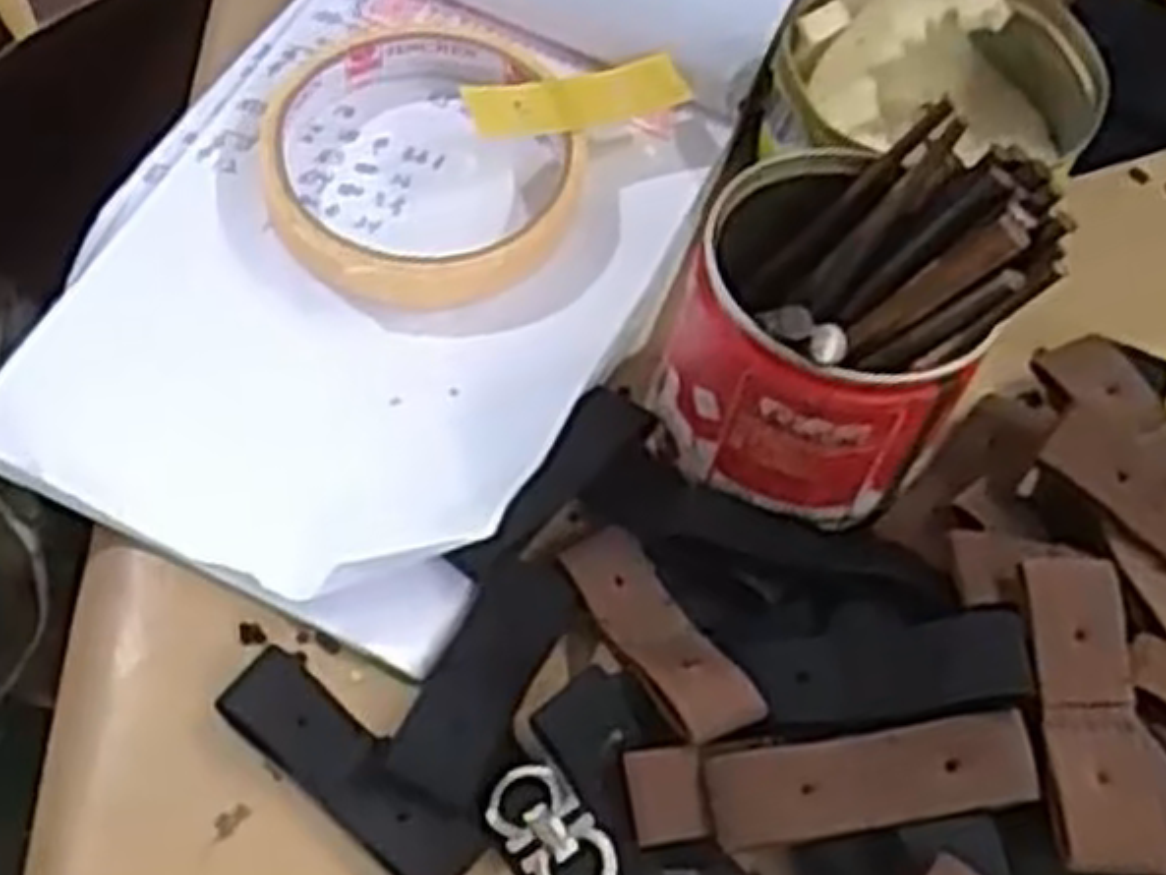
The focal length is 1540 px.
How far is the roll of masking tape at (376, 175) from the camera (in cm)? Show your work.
Opposite edges: (257, 169), (585, 169)
Actual size ≈ 8.8 cm
Apparent size = 585 - 257 = 328 px
Depth = focal length · actual size / apparent size = 1540 · 8.8 / 328 = 41.3 cm
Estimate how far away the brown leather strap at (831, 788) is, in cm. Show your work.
Opposite edges: (630, 810), (1037, 765)
Actual size ≈ 8.3 cm
Apparent size = √((1037 - 630)² + (810 - 765)²) = 409 px
Depth = focal length · actual size / apparent size = 1540 · 8.3 / 409 = 31.3 cm
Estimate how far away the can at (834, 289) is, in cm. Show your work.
Opposite edges: (963, 116), (688, 477)
Actual size ≈ 10.2 cm
Apparent size = √((963 - 688)² + (477 - 116)²) = 454 px
Depth = focal length · actual size / apparent size = 1540 · 10.2 / 454 = 34.6 cm
